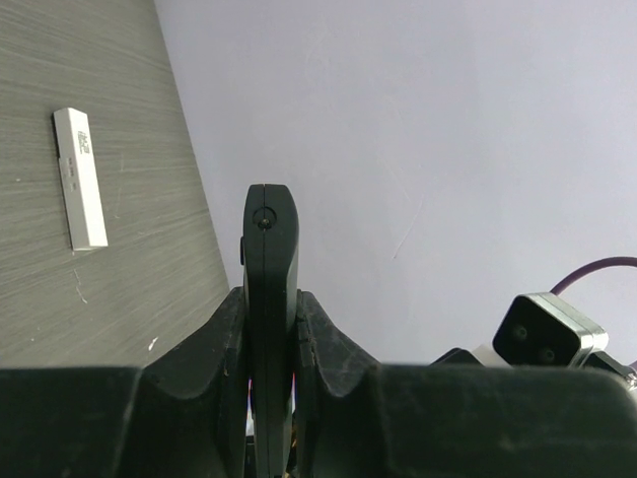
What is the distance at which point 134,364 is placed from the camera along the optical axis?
498 mm

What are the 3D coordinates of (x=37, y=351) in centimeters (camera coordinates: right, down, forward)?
(-25.4, 10.2, 37.0)

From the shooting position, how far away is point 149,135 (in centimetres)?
64.3

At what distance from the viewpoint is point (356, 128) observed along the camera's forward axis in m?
0.78

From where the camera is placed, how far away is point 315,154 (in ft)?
2.60

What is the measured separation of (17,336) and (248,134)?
21.30 inches

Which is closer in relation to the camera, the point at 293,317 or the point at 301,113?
the point at 293,317

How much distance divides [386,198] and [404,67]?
0.22m

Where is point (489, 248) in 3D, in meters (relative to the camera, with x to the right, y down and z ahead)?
(0.292, 0.016, 0.785)

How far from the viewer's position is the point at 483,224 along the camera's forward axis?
77.9 centimetres

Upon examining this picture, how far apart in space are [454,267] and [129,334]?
55.3 cm

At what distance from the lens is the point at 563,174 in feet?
2.46

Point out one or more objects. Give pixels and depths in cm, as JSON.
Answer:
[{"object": "white bar", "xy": [80, 179], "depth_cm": 43.9}]

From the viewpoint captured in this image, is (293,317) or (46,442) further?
(293,317)

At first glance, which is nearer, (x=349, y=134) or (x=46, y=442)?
(x=46, y=442)

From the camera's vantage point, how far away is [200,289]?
2.302ft

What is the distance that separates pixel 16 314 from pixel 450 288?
0.67 meters

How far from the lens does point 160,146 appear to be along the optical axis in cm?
66.9
